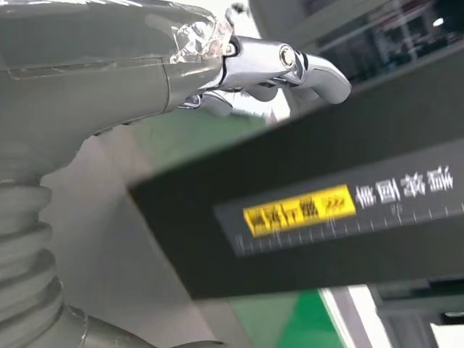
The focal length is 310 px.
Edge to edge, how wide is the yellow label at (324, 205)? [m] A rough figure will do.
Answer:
~0.02 metres.
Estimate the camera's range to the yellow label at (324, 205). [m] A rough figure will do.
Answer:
~0.21 metres.
